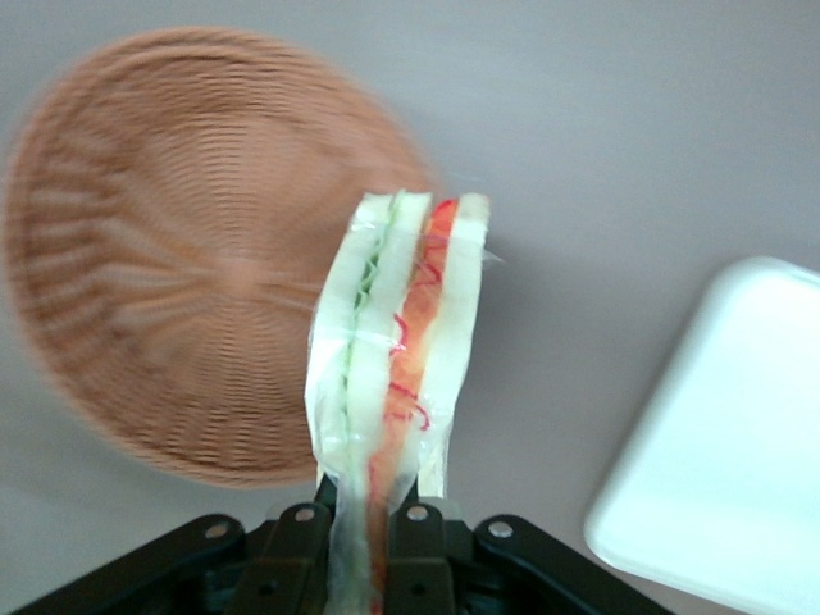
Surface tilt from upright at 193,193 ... 89 degrees
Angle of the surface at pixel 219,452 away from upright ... 32 degrees
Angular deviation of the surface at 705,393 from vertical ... 90 degrees
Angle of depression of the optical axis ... 73 degrees
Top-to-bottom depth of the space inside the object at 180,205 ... 0.046 meters
